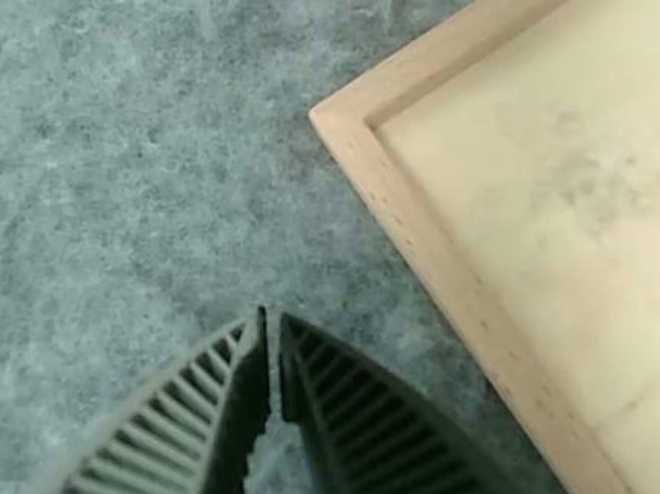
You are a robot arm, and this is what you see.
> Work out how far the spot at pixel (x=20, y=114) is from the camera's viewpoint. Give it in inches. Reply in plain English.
Relative to the camera, the spot at pixel (x=20, y=114) sits at a depth of 7 in.
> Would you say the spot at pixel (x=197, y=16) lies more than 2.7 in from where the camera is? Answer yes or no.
Yes
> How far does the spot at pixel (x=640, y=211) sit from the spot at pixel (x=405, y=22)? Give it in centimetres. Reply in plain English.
From the spot at pixel (x=405, y=22) to the spot at pixel (x=640, y=211) it is 7 cm.
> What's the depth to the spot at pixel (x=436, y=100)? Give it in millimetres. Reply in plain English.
The z-distance from the camera to the spot at pixel (x=436, y=100) is 158 mm.
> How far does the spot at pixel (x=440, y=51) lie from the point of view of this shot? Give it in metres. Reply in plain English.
Measured from the camera, the spot at pixel (x=440, y=51) is 0.16 m away.
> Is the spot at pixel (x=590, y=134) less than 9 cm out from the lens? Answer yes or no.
No
